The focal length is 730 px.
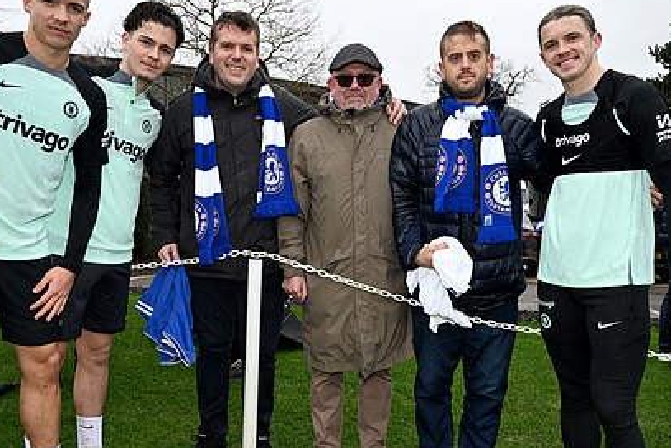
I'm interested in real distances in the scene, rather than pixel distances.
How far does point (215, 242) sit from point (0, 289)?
1064mm

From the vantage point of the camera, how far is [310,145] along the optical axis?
3.54m

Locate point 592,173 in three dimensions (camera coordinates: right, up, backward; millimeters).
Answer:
(998, 193, -2879)

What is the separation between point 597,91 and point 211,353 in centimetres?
218

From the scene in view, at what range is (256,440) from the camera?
143 inches

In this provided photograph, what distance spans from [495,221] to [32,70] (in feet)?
6.49

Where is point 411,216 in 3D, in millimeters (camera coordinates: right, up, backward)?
(344, 32, -3340)

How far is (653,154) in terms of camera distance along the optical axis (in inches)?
107

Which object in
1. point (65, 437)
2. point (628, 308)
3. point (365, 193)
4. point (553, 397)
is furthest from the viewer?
point (553, 397)

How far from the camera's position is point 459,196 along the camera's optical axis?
126 inches

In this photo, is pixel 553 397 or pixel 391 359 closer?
pixel 391 359

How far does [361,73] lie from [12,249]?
1.72 m

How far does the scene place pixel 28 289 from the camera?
9.41ft

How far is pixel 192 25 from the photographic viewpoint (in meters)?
17.8

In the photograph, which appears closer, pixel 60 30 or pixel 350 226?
pixel 60 30

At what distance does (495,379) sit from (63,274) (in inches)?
76.1

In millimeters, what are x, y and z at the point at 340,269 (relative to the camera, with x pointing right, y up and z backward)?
(23, -221, -3532)

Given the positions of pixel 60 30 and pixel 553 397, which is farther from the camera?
pixel 553 397

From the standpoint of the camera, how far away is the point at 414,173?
334cm

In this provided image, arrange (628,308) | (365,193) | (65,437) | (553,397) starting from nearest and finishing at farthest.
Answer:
(628,308) → (365,193) → (65,437) → (553,397)

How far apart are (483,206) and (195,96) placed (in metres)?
1.52

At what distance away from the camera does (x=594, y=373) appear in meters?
2.86

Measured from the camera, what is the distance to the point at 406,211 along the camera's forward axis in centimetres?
335
